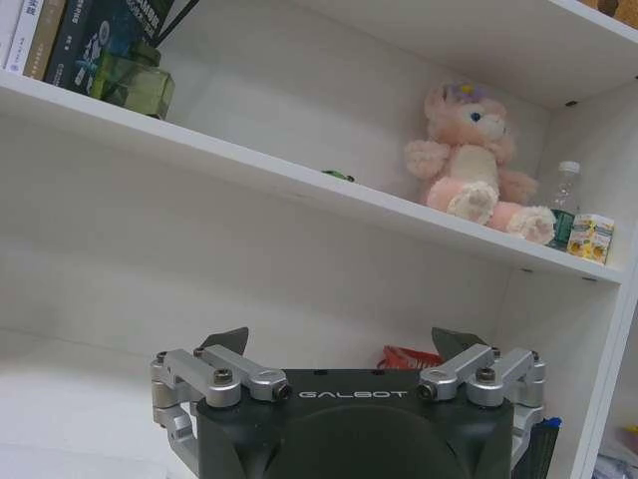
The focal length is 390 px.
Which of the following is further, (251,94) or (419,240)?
(419,240)

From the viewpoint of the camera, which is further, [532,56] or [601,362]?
[532,56]

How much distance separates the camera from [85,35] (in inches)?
18.52

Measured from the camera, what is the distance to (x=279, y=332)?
71.8cm

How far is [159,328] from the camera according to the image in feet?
2.206

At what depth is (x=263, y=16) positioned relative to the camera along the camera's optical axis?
0.686 meters

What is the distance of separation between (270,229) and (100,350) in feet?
1.136

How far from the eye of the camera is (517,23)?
0.597 meters

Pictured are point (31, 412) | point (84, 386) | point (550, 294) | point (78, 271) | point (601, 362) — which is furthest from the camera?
point (550, 294)

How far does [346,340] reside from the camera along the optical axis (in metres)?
0.746

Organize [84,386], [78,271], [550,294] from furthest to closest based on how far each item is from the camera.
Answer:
[550,294]
[78,271]
[84,386]

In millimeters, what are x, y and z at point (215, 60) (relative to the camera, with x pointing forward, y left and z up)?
(674, 179, 318)

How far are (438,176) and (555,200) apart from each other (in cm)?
22.4

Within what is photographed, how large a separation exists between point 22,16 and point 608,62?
82.6cm

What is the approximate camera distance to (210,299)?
2.260ft

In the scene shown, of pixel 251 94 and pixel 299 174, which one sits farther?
pixel 251 94

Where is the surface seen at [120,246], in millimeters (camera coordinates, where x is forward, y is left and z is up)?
(653, 333, -3)

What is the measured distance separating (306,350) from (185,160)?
0.396 m

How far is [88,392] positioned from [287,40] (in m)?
0.633

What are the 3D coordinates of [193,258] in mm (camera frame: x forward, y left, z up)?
(679, 218, -24)

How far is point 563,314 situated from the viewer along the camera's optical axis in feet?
2.185

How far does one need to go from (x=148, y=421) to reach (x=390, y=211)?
15.58 inches

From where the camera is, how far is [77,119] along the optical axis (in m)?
0.474
